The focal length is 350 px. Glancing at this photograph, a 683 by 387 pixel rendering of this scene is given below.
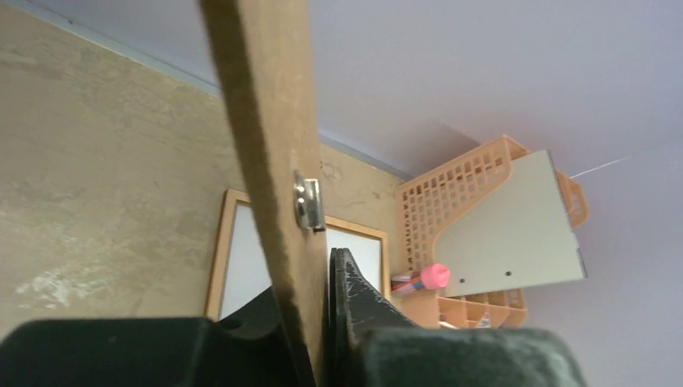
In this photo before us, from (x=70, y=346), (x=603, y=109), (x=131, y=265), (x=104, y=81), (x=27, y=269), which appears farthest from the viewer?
(x=603, y=109)

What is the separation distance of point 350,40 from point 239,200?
301mm

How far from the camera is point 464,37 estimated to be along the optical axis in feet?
1.720

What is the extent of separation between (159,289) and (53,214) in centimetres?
14.9

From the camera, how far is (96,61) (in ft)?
1.618

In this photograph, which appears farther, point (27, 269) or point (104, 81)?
point (104, 81)

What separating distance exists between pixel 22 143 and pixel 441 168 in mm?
657

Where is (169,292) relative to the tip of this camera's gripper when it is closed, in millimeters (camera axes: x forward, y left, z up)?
(303, 225, -100)

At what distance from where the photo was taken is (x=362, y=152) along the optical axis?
2.575 feet

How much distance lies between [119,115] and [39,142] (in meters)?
0.100

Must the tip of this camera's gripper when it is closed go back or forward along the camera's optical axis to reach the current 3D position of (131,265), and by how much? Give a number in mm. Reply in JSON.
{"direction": "forward", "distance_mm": 287}

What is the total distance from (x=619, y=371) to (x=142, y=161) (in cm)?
93.6

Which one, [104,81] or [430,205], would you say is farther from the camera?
[430,205]

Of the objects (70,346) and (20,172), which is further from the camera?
(20,172)

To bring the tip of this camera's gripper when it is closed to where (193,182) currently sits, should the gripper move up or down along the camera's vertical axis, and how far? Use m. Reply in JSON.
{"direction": "up", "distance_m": 0.047}

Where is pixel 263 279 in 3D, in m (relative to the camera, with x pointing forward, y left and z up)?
(0.537, 0.129, -0.128)

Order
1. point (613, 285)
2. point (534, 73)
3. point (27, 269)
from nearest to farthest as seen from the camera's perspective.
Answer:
point (27, 269)
point (534, 73)
point (613, 285)

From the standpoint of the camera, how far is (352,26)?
1.674 ft

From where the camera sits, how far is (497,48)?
54.1cm

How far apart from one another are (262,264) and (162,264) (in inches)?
5.67

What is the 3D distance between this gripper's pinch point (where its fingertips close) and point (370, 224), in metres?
0.574

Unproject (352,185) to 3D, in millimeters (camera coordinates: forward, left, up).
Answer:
(727, -12, 25)

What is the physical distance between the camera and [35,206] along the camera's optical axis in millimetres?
396

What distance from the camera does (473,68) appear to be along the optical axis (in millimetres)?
579

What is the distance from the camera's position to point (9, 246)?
372 mm

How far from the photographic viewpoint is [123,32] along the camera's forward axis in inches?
20.62

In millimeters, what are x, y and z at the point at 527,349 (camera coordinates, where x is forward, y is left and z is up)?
(32, -17, -14)
